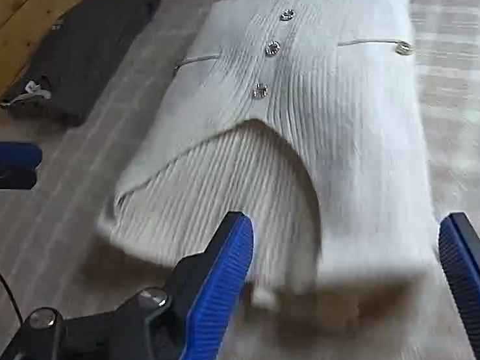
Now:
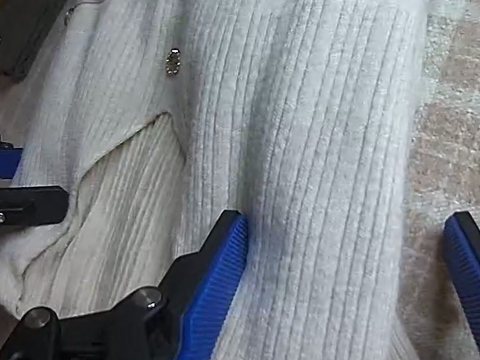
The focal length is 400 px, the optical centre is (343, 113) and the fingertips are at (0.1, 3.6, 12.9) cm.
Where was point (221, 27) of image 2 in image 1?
[316, 73]
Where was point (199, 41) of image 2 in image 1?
[304, 80]
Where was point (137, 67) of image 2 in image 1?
[233, 94]
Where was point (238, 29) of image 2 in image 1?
[328, 74]
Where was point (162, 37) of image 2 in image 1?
[253, 78]
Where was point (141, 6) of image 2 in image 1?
[238, 62]
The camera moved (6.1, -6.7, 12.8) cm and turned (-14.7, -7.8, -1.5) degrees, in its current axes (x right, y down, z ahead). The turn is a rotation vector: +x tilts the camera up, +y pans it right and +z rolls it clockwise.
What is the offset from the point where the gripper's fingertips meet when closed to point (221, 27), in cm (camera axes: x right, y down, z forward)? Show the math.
Match in image 1: (316, 73)
Lens distortion: small
With the camera's turn undone = (316, 73) rotated by (14.7, 7.8, 1.5) degrees = (373, -36)
Disparity in x = 373 − 221 = 152 px
Pixels from centre = 373 − 343 = 30 px
Depth = (focal length × move right − pixels from centre × move ahead) ÷ disparity = (400 × 6.1 − 30 × 12.8) ÷ 152 = (2440 − 384) ÷ 152 = 2056 ÷ 152 = 13.5 cm
Right of the camera ≈ -4.4 cm
Down from the camera ≈ -3.1 cm
Offset = (right, down, depth) − fingertips = (-4.4, -3.1, 13.5) − (0.1, 3.6, 12.9) = (-4.5, -6.7, 0.6) cm
Is that point where the fingertips would close? no
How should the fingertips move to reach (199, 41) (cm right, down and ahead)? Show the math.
Match in image 1: (304, 80)
Lens distortion: small
With the camera's turn undone = (304, 80) rotated by (14.7, 7.8, 1.5) degrees = (361, -28)
Disparity in x = 361 − 199 = 162 px
Pixels from centre = 361 − 343 = 18 px
Depth = (focal length × move right − pixels from centre × move ahead) ÷ disparity = (400 × 6.1 − 18 × 12.8) ÷ 162 = (2440 − 230.4) ÷ 162 = 2209.6 ÷ 162 = 13.6 cm
Right of the camera ≈ -5.2 cm
Down from the camera ≈ -2.6 cm
Offset = (right, down, depth) − fingertips = (-5.2, -2.6, 13.6) − (0.1, 3.6, 12.9) = (-5.3, -6.2, 0.7) cm
Is that point where the fingertips would close? no
